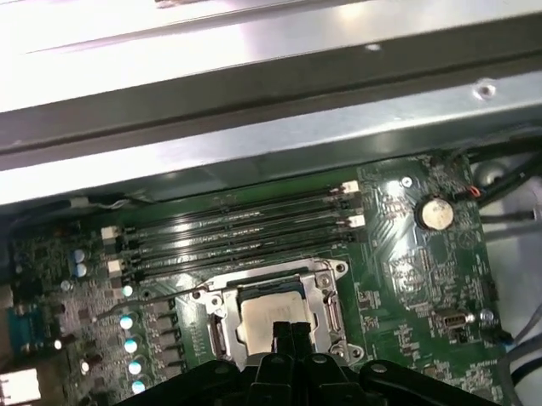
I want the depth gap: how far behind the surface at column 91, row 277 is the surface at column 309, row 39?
3.4 cm
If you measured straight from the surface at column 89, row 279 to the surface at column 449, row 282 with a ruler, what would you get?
23.4 cm
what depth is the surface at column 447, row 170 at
21.9 cm
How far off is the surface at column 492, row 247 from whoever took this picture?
23.2 cm
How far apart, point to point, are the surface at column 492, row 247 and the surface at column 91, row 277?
27.0 cm
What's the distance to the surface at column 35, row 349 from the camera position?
20.9 cm
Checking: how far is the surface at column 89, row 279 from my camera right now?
21.6 cm
